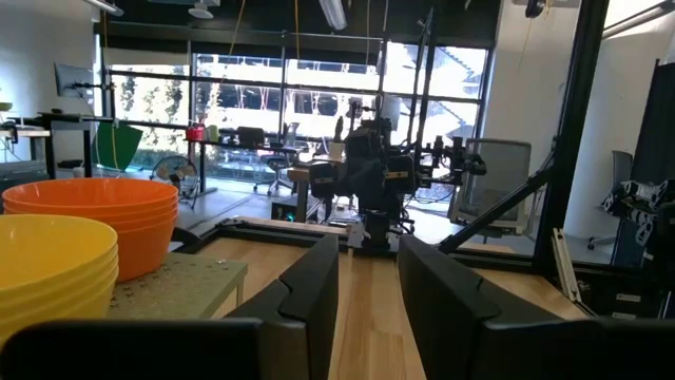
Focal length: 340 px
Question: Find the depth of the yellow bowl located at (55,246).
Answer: 204mm

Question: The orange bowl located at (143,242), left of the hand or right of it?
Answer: left

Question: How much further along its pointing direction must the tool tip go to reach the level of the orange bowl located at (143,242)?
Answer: 135mm

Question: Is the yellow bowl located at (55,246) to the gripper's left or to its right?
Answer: left

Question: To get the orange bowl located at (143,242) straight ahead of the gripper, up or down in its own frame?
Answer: down

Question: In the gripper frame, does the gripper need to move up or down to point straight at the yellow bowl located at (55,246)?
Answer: down

